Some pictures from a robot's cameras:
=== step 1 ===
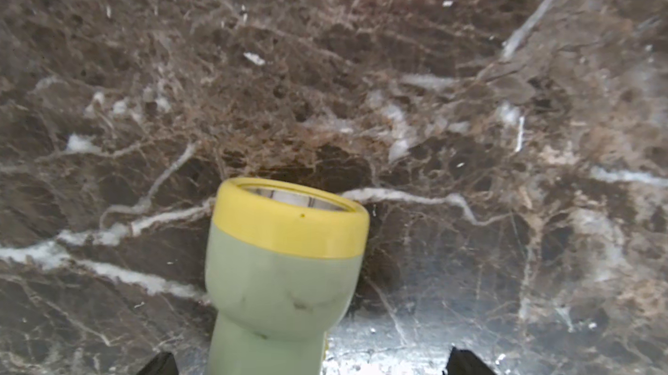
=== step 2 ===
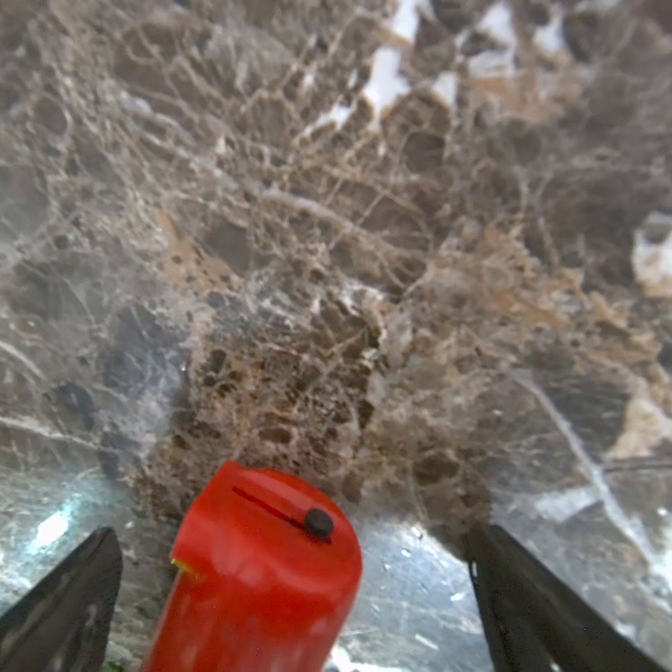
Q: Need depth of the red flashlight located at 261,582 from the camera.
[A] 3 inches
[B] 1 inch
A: A
